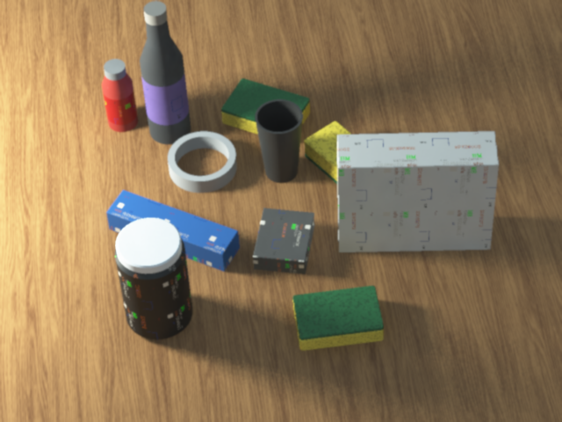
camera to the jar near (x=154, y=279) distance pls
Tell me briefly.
The distance from the camera to the jar near (x=154, y=279) is 1.91 meters.
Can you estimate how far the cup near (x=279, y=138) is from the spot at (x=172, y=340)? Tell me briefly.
The straight-line distance between the spot at (x=172, y=340) and the cup near (x=279, y=138) is 0.31 meters.
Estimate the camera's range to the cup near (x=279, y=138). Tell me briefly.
The camera is separated from the cup near (x=279, y=138) by 2.10 meters.
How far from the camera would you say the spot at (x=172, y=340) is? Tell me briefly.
Looking through the camera, the spot at (x=172, y=340) is about 2.01 meters away.
